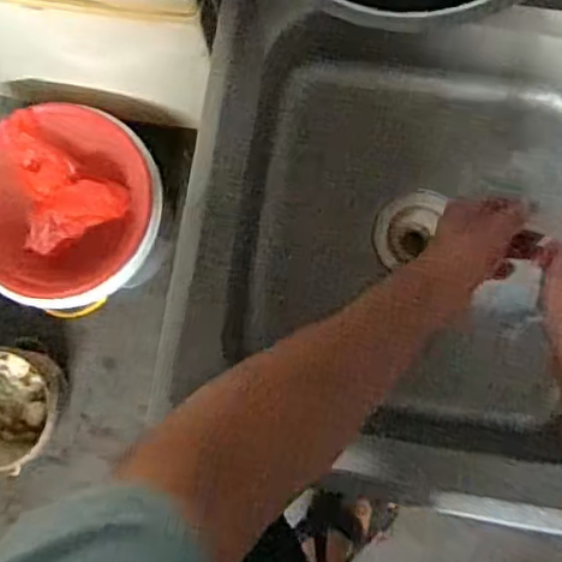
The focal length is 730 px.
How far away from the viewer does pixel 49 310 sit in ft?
4.10

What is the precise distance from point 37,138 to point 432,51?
0.67 meters

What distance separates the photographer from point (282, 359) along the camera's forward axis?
0.47 metres

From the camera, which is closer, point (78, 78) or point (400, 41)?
point (400, 41)

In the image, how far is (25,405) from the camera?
4.894 feet

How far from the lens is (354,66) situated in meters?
0.87

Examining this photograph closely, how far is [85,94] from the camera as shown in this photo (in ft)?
4.49

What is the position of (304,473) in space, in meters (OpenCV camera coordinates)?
(0.014, 0.116, 0.473)

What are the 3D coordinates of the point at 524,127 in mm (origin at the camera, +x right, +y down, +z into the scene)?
(288, -182, 851)

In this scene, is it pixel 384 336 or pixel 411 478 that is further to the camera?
pixel 411 478

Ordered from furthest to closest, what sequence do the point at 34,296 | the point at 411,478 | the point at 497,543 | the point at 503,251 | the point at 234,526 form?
the point at 497,543
the point at 34,296
the point at 411,478
the point at 503,251
the point at 234,526

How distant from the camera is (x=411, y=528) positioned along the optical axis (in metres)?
1.45

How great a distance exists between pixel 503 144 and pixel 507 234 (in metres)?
0.32

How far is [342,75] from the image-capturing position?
87.3 centimetres

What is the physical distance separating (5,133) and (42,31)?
223 mm

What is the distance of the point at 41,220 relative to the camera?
1.18 m

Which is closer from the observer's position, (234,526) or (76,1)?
(234,526)

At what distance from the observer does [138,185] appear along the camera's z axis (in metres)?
1.16

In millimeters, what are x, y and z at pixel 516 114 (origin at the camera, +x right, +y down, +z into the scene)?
(280, -198, 851)

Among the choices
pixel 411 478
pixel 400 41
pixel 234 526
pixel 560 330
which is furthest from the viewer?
pixel 411 478

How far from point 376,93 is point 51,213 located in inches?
23.45

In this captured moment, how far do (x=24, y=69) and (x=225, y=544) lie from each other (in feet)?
3.56

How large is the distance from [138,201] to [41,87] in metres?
0.41
